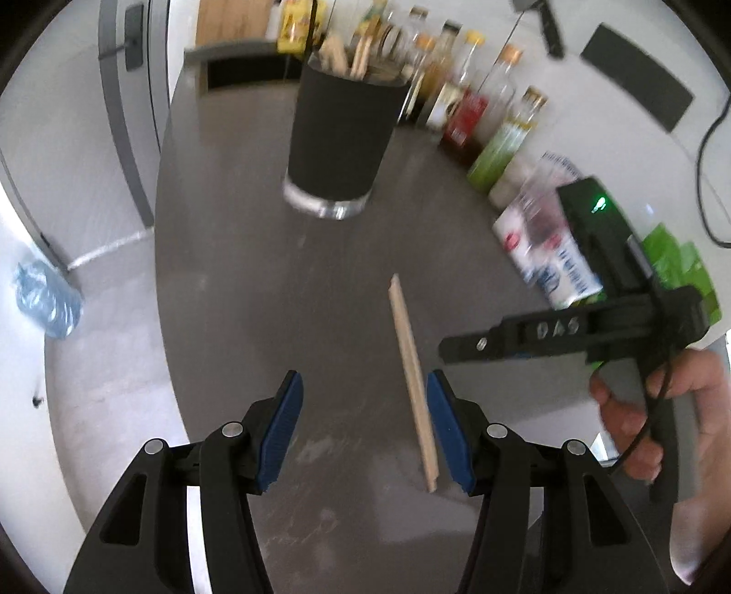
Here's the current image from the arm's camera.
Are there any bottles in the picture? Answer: Yes, there are several bottles.
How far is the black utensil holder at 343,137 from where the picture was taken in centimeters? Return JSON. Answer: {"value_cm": 22.9}
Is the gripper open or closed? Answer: It is open.
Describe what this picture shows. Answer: A gripper with blue-padded fingers is over a dark countertop with a pair of light wooden sticks, a black holder and a row of bottles, while a hand holds a black device on the right.
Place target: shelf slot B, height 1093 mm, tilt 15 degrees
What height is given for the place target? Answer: The height given is 1093 mm.
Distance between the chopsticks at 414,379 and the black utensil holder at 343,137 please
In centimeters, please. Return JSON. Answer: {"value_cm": 22.9}
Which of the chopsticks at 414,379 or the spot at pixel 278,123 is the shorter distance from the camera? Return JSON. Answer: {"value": "chopsticks at 414,379"}
